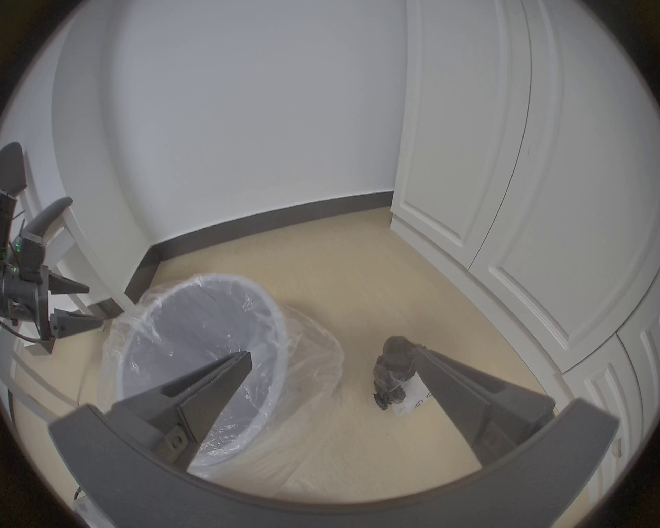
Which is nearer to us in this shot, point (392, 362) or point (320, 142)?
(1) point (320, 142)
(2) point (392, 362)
2
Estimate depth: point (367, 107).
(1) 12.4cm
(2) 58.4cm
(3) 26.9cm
2
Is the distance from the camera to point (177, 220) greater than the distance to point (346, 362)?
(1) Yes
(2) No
1
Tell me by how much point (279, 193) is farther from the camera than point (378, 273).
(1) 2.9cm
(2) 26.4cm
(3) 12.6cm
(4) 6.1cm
3
